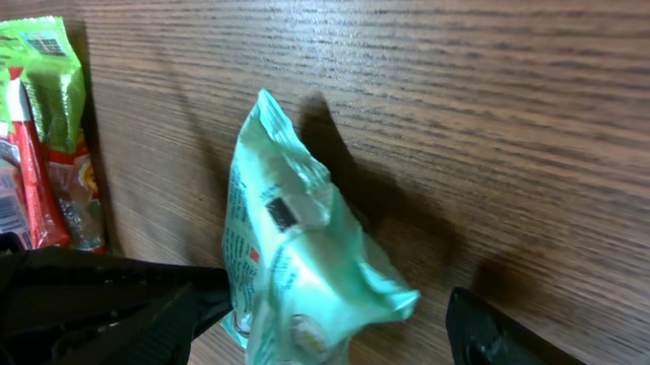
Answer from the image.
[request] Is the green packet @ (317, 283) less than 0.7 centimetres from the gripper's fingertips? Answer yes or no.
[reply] No
